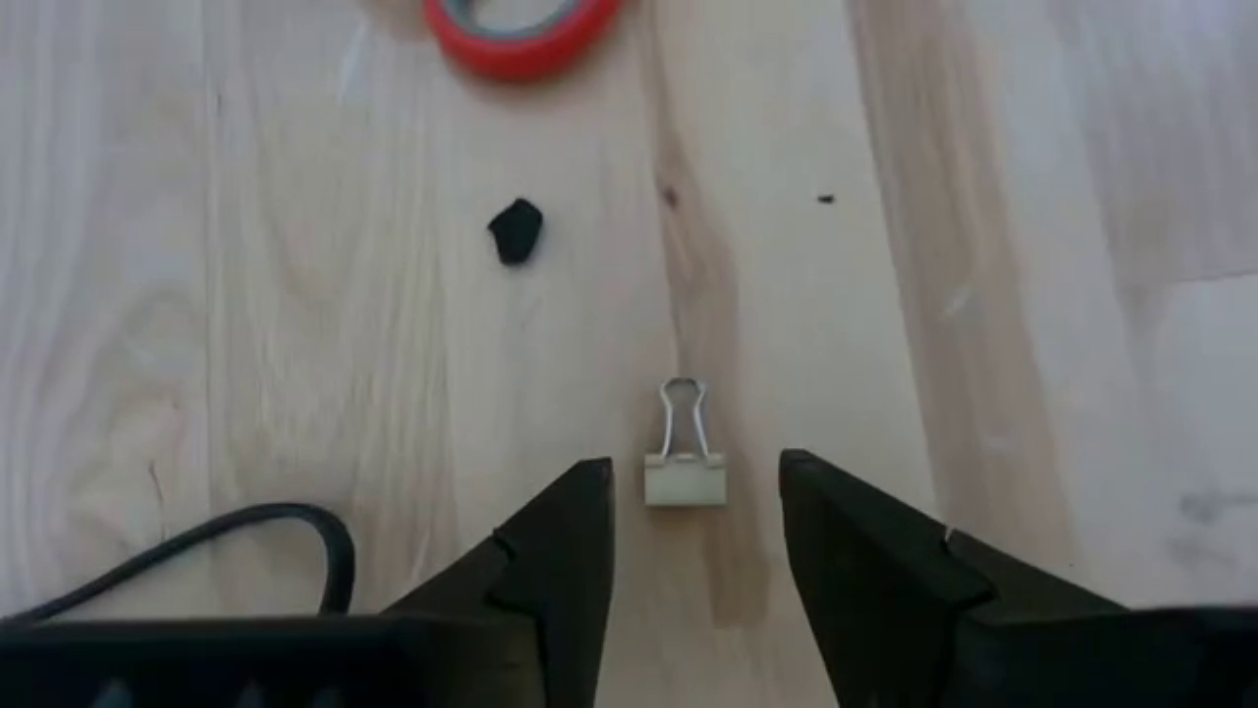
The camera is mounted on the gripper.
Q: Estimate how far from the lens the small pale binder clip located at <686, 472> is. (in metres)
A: It's roughly 0.132 m from the lens.
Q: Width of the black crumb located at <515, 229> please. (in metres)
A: About 0.013 m, judging by the image.
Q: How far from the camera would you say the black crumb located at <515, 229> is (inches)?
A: 5.4 in.
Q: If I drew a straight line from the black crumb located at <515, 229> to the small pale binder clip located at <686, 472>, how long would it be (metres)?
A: Best guess: 0.063 m.
